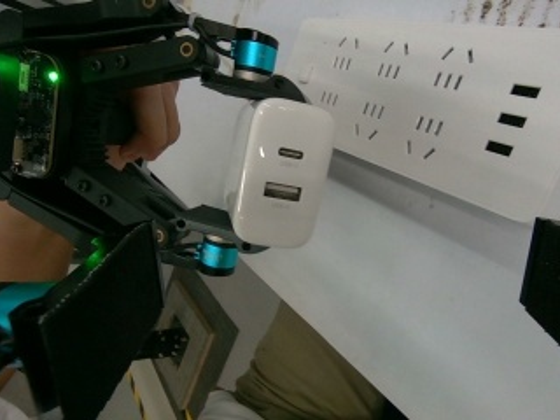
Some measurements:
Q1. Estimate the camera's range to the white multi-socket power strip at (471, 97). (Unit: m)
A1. 0.187m

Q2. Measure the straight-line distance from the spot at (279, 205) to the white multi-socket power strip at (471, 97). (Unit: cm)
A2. 13.1cm

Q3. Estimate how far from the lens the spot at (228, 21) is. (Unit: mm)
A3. 448mm

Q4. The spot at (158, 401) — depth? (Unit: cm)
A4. 203.5cm

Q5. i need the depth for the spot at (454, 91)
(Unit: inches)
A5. 7.7in

